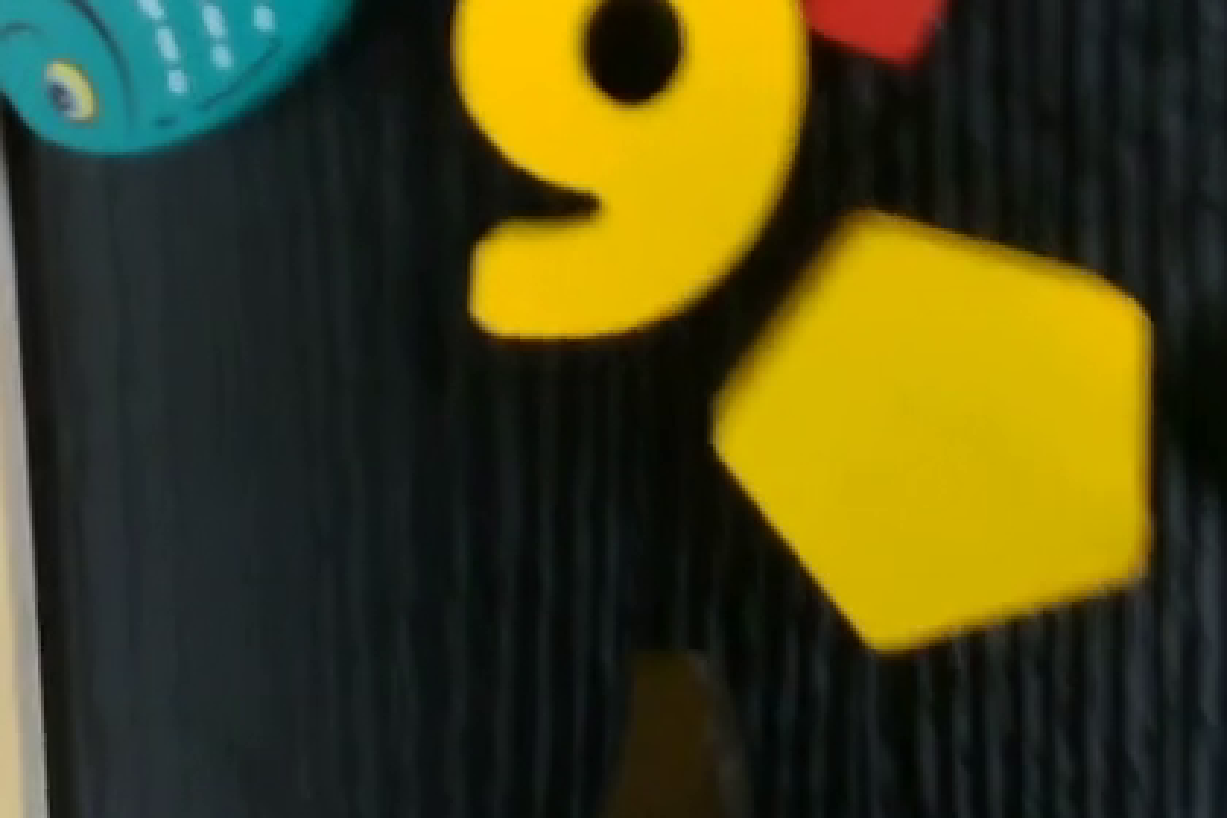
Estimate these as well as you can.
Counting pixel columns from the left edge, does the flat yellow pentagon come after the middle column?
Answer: Yes
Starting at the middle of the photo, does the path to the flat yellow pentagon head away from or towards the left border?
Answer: Away from
